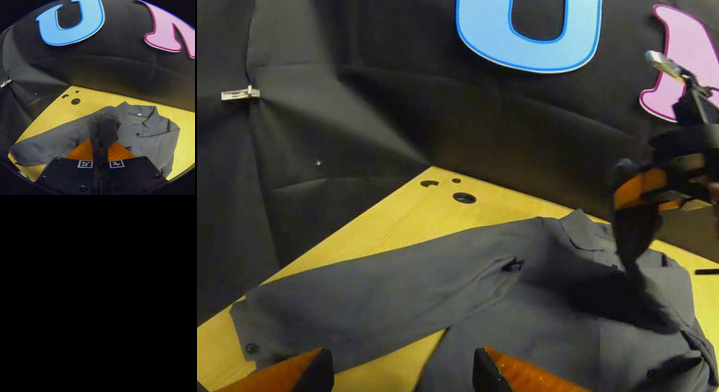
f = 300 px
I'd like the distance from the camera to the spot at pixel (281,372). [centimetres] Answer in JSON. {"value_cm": 9.6}
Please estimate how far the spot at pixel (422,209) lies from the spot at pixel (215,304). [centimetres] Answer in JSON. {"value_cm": 58.4}
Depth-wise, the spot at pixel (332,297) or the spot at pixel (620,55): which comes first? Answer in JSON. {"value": "spot at pixel (332,297)"}
